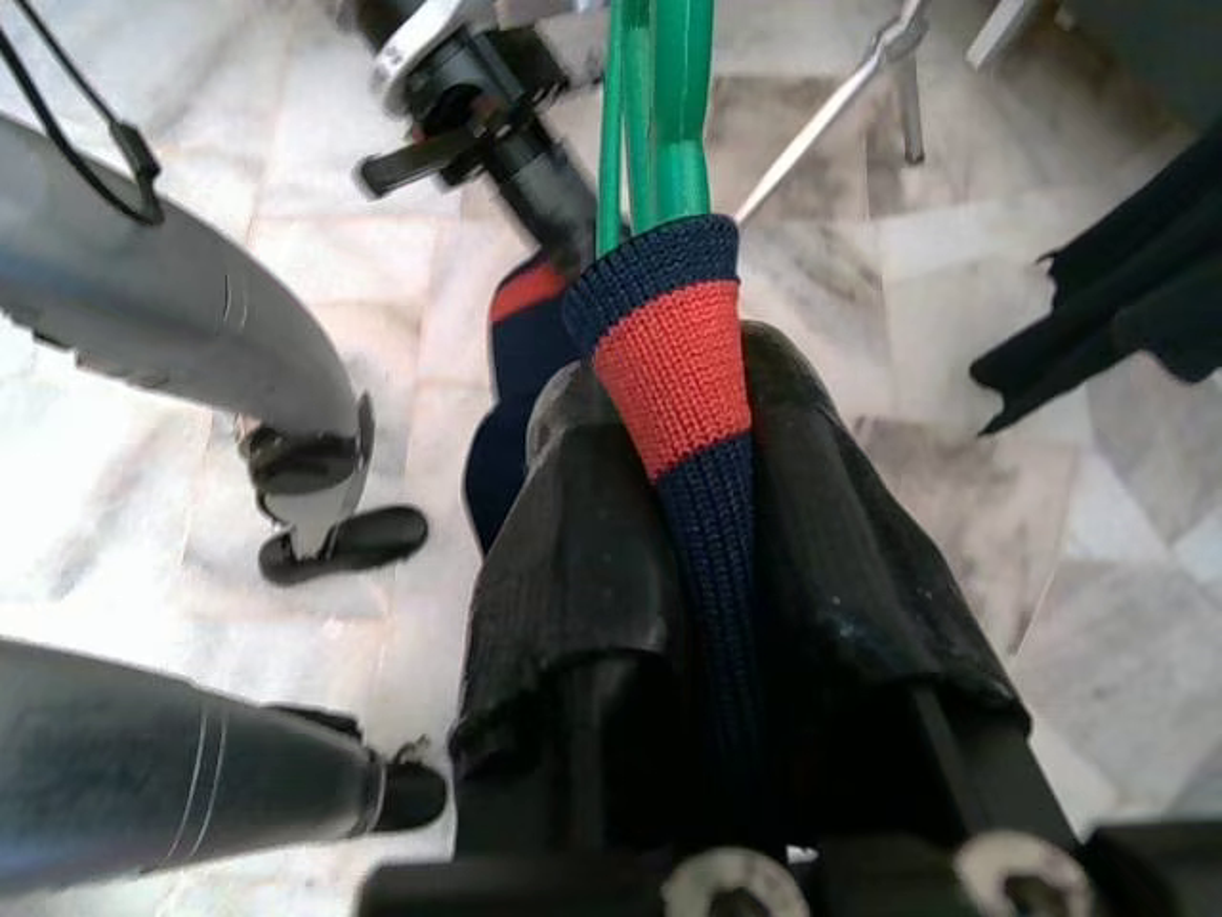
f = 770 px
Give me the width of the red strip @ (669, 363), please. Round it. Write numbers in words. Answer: one centimetre
